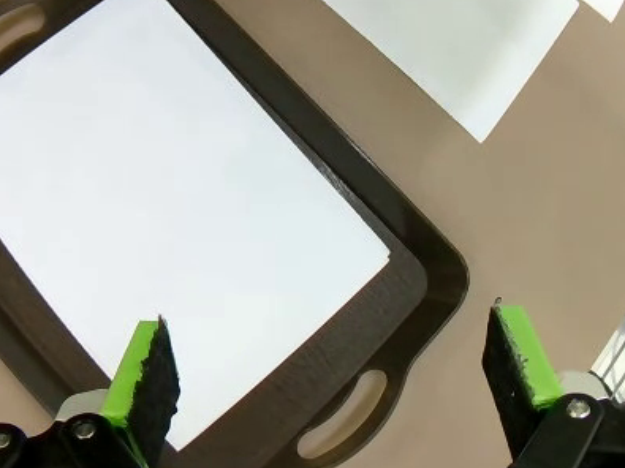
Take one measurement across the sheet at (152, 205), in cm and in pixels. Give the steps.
True size: about 21.3 cm
Opposite edges: (47, 300), (261, 109)
Size in the image = sqrt((261 - 47)^2 + (300 - 109)^2) = 287 px
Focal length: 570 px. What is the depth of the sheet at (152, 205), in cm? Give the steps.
Depth = focal length * true size / size in the image = 570 * 21.3 / 287 = 42.3 cm
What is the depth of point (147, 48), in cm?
42.5
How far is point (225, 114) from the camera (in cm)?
42.6
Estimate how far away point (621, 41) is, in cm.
54.4
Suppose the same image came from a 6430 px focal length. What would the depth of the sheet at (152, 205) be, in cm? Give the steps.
Depth = focal length * true size / size in the image = 6430 * 21.3 / 287 = 477.2 cm
